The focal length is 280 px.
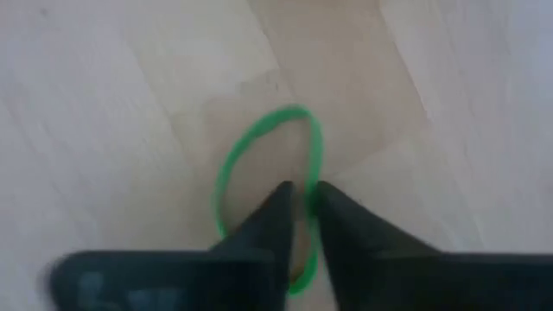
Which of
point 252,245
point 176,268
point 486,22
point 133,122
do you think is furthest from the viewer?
point 486,22

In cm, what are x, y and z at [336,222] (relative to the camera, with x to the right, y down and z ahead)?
(1.6, 1.8, 7.9)

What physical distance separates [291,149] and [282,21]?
0.044 m

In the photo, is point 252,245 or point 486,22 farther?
point 486,22

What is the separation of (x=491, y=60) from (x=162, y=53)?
124 mm

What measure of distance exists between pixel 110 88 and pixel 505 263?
4.08 inches

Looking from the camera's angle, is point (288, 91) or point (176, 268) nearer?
point (176, 268)

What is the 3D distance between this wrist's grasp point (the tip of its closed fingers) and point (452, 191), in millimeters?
58

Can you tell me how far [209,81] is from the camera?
9.4cm

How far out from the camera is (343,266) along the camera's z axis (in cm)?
7.4

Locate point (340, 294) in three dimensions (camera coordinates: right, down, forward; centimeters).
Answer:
(1.7, 3.8, 7.8)

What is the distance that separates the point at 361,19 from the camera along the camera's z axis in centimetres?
10.2

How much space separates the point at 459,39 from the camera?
10.8cm

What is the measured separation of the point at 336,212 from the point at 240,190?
0.033 meters

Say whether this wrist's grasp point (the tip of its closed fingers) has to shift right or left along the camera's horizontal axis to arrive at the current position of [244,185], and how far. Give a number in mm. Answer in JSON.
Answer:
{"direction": "left", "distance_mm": 21}

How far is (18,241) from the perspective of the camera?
8.6 cm

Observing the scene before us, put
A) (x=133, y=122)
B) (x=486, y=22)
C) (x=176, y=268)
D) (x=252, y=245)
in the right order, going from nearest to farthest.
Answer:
(x=176, y=268) → (x=252, y=245) → (x=133, y=122) → (x=486, y=22)

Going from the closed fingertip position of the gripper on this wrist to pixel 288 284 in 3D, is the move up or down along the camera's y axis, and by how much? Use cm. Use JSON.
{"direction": "down", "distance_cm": 2.6}

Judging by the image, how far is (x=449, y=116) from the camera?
0.357 feet

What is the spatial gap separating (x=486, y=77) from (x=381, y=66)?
4.5cm

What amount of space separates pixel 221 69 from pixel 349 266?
2.82 inches

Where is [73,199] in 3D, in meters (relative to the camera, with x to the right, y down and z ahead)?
(-0.063, 0.013, 0.087)

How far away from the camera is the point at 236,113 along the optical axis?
95mm

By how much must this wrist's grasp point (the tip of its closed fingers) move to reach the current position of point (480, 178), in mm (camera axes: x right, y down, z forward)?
(71, -10, 3)

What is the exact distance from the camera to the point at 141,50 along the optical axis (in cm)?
9.1

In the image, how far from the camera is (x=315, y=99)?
10.0 centimetres

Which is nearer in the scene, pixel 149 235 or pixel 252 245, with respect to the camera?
pixel 252 245
